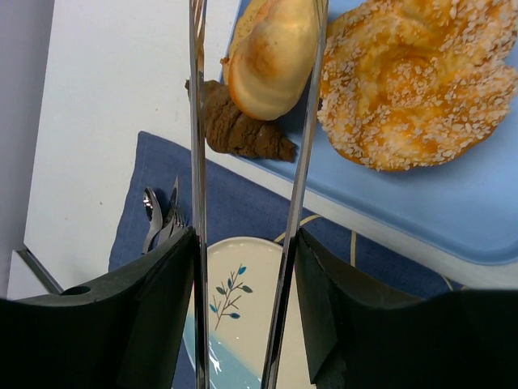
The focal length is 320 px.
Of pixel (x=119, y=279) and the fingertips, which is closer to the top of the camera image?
the fingertips
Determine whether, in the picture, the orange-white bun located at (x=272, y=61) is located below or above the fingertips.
above
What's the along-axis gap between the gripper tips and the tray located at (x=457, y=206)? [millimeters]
approximately 63 millimeters
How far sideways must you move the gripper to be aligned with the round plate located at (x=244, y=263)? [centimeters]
left: 1.1 centimeters
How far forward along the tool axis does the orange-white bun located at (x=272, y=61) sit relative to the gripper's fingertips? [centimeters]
approximately 11.2 centimeters
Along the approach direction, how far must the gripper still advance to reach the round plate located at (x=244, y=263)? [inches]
approximately 3.2 inches
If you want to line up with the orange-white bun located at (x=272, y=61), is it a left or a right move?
right
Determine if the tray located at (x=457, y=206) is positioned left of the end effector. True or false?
false
